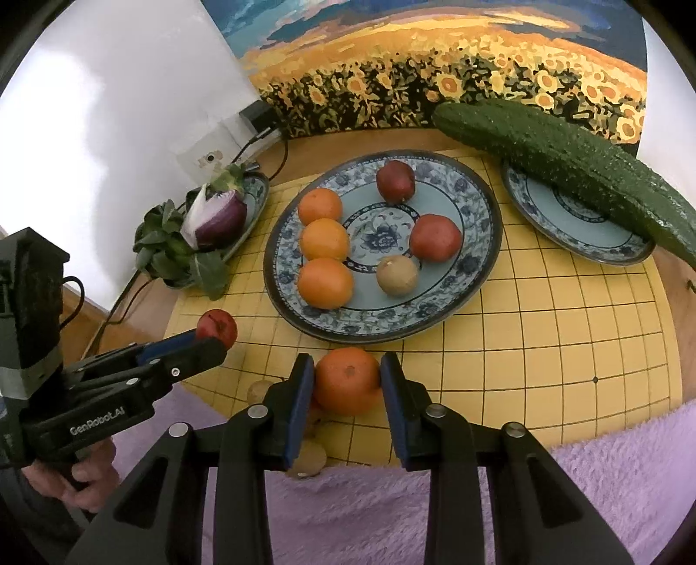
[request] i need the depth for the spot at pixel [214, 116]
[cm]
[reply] It's roughly 30.5 centimetres from the lens.
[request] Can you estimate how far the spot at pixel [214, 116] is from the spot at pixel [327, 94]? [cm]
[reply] About 18.2 centimetres, straight-line.
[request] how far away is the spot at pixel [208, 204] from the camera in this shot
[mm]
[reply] It's 234 millimetres away.
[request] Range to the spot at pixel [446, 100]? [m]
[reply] Close to 0.215 metres.
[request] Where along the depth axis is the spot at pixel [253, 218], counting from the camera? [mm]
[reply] Looks like 247 millimetres.
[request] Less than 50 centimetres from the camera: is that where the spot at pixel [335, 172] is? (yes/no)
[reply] Yes
